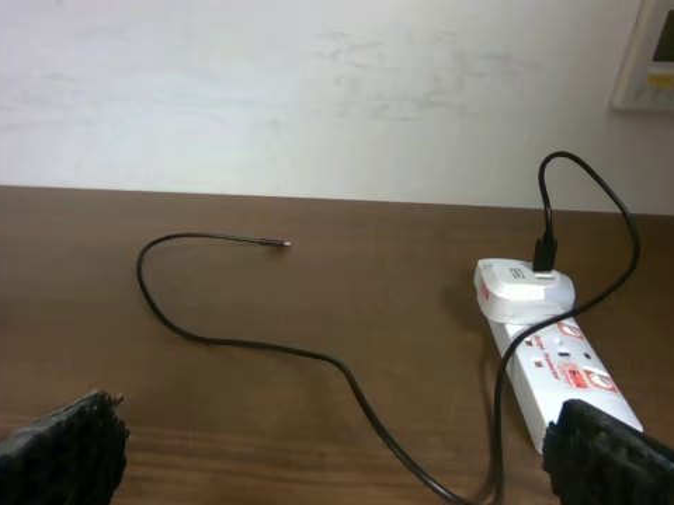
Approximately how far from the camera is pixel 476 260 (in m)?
0.50

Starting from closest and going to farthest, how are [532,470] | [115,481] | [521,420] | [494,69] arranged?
[115,481]
[532,470]
[521,420]
[494,69]

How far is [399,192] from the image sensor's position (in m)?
0.62

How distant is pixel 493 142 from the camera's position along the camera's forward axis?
0.59 m

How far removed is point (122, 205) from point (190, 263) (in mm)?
188

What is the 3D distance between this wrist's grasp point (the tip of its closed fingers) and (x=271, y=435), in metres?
0.22

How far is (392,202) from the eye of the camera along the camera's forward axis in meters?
0.63

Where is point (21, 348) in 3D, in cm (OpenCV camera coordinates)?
(-24.7, 7.5, 35.6)

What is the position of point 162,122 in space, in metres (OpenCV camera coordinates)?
(-0.224, -0.167, 0.585)

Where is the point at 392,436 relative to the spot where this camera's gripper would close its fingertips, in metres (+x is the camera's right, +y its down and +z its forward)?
(0.036, 0.086, 0.201)

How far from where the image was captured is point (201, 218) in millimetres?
570

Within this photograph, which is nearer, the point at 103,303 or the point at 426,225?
the point at 103,303

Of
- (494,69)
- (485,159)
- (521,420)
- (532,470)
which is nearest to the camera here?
(532,470)

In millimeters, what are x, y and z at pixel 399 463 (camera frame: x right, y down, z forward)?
(38, 130, 279)

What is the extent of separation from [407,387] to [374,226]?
0.27m

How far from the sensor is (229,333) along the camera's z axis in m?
0.38

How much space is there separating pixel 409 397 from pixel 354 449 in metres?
0.06

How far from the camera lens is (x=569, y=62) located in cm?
53.5

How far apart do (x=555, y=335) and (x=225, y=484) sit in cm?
25.8

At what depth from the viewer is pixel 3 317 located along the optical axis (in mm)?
387

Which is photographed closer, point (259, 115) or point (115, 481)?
point (115, 481)

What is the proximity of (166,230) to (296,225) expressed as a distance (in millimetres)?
154

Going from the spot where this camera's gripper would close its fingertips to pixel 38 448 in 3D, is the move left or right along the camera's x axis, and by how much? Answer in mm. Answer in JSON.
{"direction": "left", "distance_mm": 47}

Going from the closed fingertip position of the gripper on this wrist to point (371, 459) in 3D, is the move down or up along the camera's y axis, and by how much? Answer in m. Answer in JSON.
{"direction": "down", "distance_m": 0.093}

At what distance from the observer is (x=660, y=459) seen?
0.07 metres

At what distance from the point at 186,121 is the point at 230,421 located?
0.42 meters

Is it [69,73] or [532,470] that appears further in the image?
[69,73]
